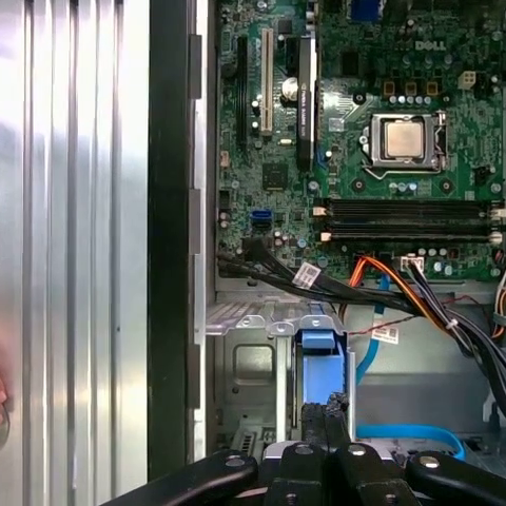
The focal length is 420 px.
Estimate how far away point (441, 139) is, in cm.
35.6
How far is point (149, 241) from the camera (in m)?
0.198
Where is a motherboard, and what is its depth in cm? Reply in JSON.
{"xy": [362, 142], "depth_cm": 35.4}
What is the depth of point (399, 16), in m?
0.354
